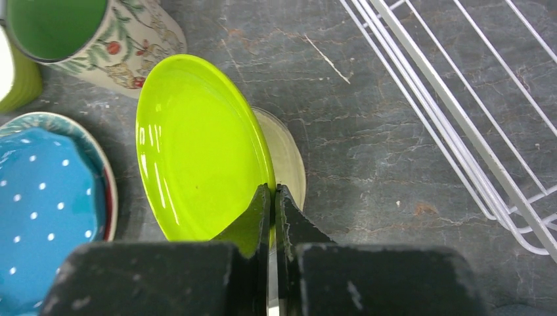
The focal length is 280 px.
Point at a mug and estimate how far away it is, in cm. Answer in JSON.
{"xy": [101, 39], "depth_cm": 21.3}
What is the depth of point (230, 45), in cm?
30.3
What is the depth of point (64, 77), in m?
0.348
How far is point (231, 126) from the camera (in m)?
0.166
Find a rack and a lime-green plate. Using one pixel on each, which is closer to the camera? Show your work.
Rack: pixel (498, 180), depth ~ 23.8 cm
Lime-green plate: pixel (203, 157), depth ~ 18.8 cm
Compare the depths: 18.8 < 23.8
Answer: lime-green plate
